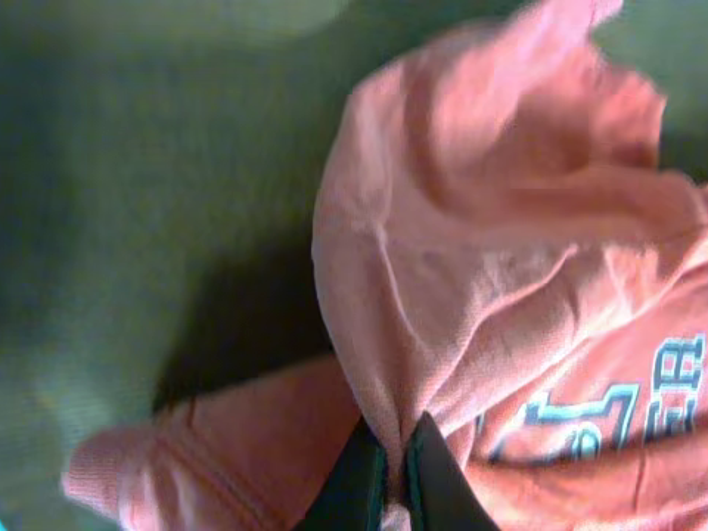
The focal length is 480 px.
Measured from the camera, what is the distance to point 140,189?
0.551ft

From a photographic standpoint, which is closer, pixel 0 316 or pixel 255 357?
pixel 0 316

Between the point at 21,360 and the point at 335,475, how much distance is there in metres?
0.138

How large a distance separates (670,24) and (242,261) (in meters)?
0.265

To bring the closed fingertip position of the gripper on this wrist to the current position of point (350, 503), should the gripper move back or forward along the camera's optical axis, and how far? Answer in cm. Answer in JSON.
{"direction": "back", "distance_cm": 3.4}

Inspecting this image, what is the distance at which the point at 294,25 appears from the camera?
0.179 meters

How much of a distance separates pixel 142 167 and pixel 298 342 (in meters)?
0.085

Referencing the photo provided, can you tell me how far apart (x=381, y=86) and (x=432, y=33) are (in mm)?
37

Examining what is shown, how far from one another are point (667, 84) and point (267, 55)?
0.225 metres

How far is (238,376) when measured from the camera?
187 millimetres

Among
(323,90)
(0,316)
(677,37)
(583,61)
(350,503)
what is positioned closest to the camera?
(350,503)

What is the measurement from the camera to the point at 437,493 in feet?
0.203

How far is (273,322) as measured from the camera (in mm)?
190

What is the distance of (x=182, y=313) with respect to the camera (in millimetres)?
177

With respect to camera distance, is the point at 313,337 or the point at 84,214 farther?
the point at 313,337

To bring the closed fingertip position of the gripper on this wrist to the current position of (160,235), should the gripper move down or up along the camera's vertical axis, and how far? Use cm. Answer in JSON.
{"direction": "up", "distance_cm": 4.4}

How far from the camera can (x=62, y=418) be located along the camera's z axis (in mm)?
168

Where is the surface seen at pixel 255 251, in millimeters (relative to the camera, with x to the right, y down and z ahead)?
(-36, -5, 184)

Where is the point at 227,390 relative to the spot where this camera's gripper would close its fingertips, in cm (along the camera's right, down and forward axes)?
(-5.5, 1.3, 9.0)

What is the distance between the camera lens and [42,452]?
0.167 meters

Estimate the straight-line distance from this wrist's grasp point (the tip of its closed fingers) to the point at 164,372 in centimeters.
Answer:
11.2

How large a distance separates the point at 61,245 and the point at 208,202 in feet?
0.154

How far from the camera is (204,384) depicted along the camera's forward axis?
183 mm

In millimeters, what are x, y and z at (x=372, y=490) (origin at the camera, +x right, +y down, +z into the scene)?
(3, 30, 65)

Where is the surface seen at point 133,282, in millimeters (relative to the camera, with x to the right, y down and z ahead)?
(-74, 6, 171)

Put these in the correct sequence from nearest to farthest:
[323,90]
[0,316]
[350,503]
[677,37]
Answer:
[350,503] < [0,316] < [323,90] < [677,37]
